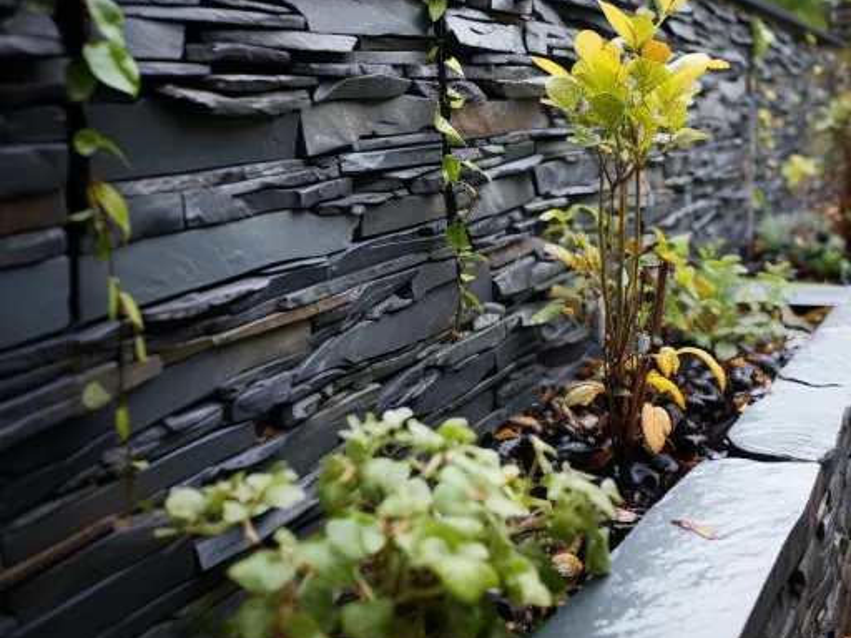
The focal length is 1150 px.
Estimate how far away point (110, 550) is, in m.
1.276
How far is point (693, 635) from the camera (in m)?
1.290
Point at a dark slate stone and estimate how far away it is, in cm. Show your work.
Pixel: (215, 255)
Endpoints: (82, 288), (354, 221)
Apparent span = √((354 - 82)² + (288 - 221)²) = 280 px
Physical span ≈ 33.6 cm
Distance = focal length × physical span / apparent span = 1150 × 33.6 / 280 = 138.0 cm
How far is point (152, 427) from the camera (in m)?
1.320
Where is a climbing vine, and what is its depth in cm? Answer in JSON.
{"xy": [83, 78], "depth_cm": 120.4}
